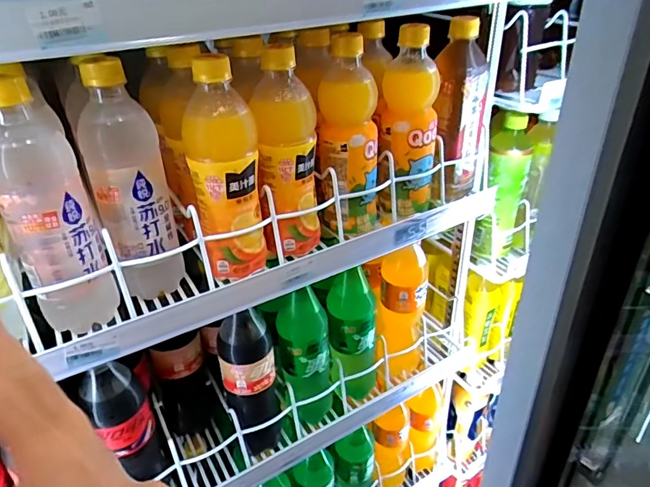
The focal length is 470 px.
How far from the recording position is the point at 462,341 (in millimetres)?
770

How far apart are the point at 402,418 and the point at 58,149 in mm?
635

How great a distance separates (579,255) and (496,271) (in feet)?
0.740

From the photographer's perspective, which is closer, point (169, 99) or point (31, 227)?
point (31, 227)

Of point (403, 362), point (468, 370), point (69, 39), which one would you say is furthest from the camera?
point (468, 370)

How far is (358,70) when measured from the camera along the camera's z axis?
45.5 cm

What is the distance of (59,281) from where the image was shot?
0.376 meters

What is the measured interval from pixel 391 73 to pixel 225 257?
26.1cm

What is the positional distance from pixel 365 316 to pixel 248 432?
19.9 cm

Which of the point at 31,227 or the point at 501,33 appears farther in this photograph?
the point at 501,33

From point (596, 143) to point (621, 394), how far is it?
43.9 centimetres

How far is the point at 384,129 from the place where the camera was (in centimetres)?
52.6

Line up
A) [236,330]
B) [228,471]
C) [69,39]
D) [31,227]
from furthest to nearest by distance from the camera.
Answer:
[228,471] > [236,330] > [31,227] > [69,39]

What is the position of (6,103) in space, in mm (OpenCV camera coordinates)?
(-218, -95, 322)

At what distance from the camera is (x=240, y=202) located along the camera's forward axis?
428 millimetres

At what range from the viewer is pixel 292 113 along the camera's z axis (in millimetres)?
429

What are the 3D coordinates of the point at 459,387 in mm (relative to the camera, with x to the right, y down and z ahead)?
(246, 265, 865)

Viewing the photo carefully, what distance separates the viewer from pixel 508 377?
2.184 ft

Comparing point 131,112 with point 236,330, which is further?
point 236,330

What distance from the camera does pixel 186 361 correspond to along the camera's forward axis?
1.823 ft

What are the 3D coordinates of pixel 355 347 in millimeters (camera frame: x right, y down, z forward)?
(39, 133, 604)

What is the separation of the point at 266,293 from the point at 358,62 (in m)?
0.240

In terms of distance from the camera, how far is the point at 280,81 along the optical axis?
0.421 meters
